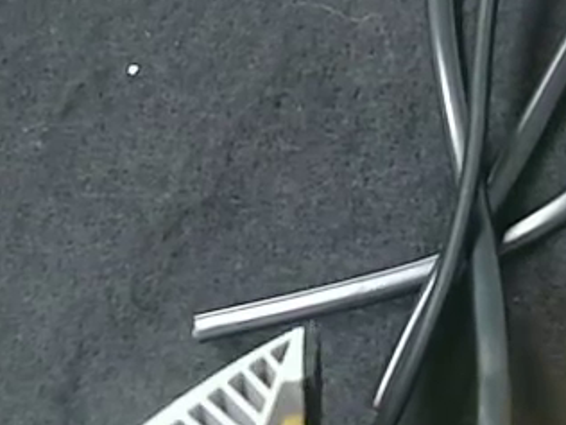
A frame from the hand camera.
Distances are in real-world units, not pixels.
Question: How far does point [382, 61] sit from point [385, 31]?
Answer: 0.6 centimeters

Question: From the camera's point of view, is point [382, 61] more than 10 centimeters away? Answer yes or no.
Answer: yes

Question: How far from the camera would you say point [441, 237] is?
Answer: 14.5 centimeters

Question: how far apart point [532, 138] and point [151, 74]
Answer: 7.9 centimeters

